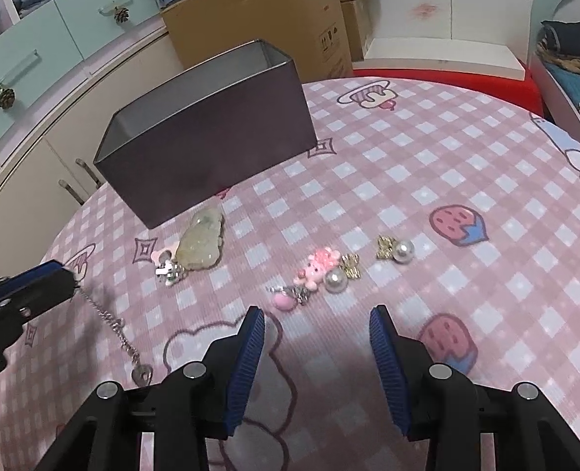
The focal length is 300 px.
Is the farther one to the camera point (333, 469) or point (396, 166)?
point (396, 166)

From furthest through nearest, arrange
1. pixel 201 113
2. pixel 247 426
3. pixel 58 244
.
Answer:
pixel 58 244 → pixel 201 113 → pixel 247 426

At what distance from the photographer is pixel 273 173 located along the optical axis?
0.208 meters

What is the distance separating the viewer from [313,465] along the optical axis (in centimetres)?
9.7

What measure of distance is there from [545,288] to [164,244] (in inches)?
9.04

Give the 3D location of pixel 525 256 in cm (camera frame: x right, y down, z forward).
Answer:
(11.7, 1.1, 11.9)

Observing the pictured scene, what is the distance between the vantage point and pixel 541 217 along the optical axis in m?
0.127

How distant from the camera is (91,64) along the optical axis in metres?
0.652

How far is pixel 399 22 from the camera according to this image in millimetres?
1066

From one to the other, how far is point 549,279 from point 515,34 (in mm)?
1463

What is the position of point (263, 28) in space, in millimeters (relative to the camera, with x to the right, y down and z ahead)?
(-82, -535, 656)

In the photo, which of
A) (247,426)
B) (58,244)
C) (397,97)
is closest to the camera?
(247,426)

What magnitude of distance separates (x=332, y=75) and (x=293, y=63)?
74.1 cm

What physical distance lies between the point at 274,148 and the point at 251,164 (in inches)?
0.75

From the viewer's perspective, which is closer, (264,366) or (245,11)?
(264,366)

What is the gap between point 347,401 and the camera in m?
0.110

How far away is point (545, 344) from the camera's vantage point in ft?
0.301

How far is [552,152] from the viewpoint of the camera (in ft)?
0.487

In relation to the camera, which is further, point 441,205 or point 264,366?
point 441,205

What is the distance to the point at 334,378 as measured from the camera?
0.118m

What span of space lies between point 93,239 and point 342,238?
0.220m

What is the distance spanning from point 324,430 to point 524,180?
17.8cm

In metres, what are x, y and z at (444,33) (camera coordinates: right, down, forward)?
(0.673, -0.925, 1.019)
